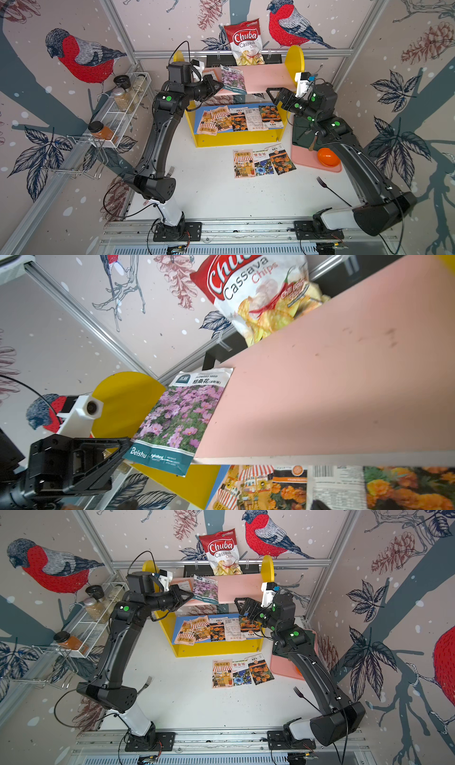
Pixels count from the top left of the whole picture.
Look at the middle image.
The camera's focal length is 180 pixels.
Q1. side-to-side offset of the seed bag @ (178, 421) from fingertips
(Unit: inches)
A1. 2.5 inches to the left.

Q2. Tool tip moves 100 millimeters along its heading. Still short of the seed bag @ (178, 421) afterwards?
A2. Yes.

